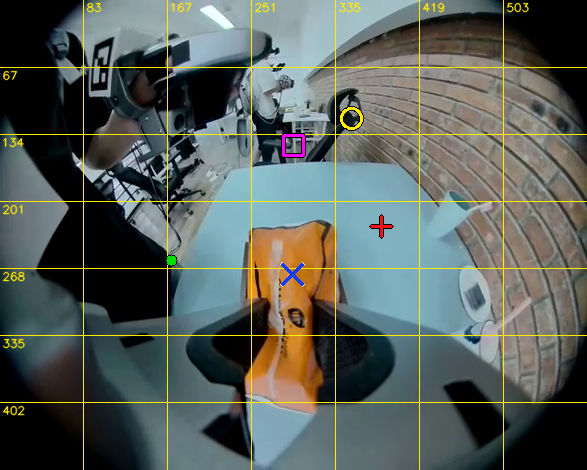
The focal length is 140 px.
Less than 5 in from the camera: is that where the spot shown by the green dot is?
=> no
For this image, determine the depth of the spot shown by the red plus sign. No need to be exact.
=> About 13 in from the camera.
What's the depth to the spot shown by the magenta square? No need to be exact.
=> About 60 in from the camera.
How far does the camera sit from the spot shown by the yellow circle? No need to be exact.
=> That's 19 in.
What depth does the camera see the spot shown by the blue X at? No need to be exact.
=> The depth is 4 in.
